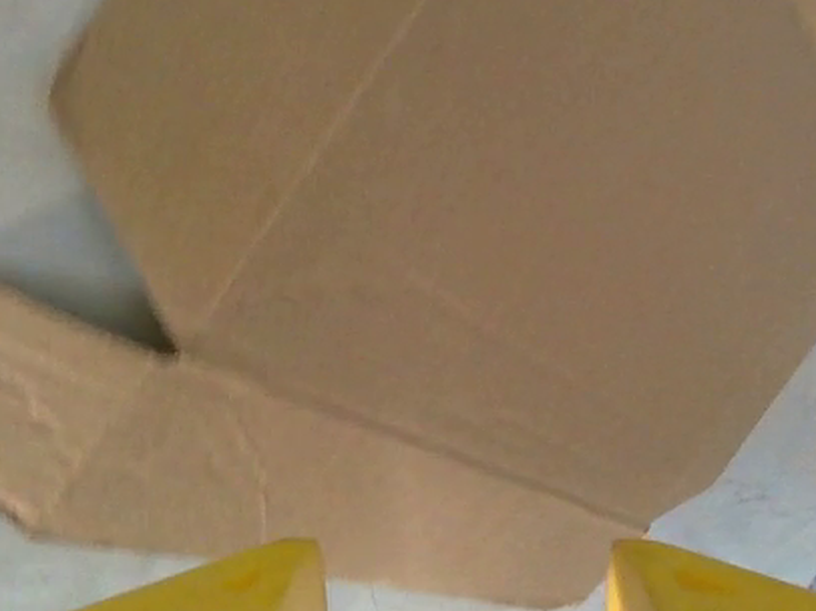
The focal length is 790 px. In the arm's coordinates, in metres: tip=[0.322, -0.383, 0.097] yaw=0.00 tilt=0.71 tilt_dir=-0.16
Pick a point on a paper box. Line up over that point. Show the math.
Paper box: at (493, 123)
Where the gripper would land: (221, 338)
Offset right in the picture ≈ 0.062 m
Offset up in the picture ≈ 0.023 m
Picture right, in the arm's axes = (cos(yaw), sin(yaw)) = (cos(0.00), sin(0.00)) = (1.000, 0.000)
Picture up, in the arm's axes = (-sin(yaw), cos(yaw)) = (0.000, 1.000)
Move = offset right * picture right + offset up * picture up = 0.062 * (1.000, 0.000) + 0.023 * (0.000, 1.000) = (0.062, 0.023) m
Goal = tip + move = (0.322, -0.383) + (0.062, 0.023) = (0.384, -0.360) m
Length of the move = sqrt(0.062^2 + 0.023^2) = 0.066 m
Lined up already (within 0.02 m)? 0.066 >= 0.02, so no
